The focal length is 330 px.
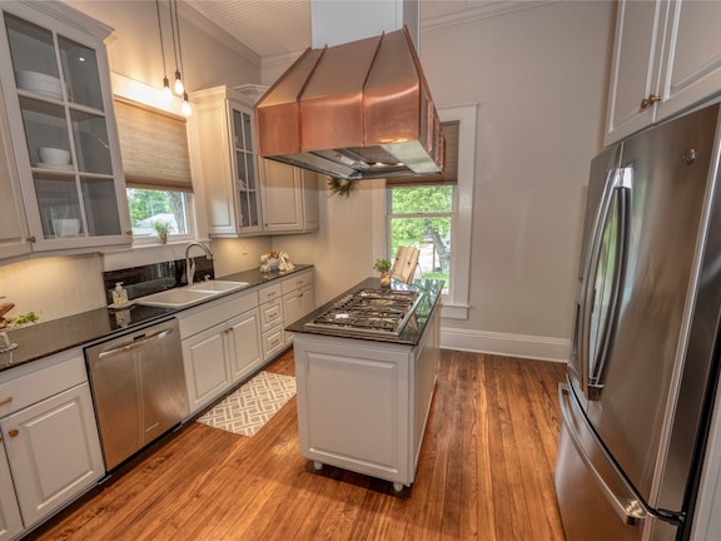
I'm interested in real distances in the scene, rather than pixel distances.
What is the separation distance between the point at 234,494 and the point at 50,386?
42.1 inches

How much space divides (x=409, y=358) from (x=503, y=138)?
2.51 metres

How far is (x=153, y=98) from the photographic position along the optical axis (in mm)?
2485

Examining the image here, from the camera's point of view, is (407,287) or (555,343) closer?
(407,287)

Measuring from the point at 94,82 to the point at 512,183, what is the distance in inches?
129

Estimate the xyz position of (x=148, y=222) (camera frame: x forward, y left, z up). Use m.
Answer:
(2.61, 1.71, 0.39)

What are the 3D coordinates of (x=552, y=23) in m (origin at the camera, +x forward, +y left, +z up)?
(2.80, -1.65, 2.12)

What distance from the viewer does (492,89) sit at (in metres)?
3.04

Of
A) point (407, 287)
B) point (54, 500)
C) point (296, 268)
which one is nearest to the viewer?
point (54, 500)

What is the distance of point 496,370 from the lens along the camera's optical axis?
3119mm

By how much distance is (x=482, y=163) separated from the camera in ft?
10.4

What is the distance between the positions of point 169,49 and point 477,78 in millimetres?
2703

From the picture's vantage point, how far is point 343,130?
1225 mm

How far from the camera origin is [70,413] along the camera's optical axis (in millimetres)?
1630

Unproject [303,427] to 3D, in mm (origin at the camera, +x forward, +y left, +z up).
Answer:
(1878, 329, -909)

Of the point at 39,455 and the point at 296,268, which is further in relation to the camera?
the point at 296,268

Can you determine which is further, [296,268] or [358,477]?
[296,268]

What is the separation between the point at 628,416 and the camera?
1.06 m

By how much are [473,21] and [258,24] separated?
6.63ft

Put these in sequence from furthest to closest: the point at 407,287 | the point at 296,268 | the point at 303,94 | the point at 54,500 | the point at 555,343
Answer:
1. the point at 296,268
2. the point at 555,343
3. the point at 407,287
4. the point at 54,500
5. the point at 303,94

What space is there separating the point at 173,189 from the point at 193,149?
43cm

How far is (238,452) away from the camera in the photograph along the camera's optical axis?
2.10m

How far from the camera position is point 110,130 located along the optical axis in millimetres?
2009
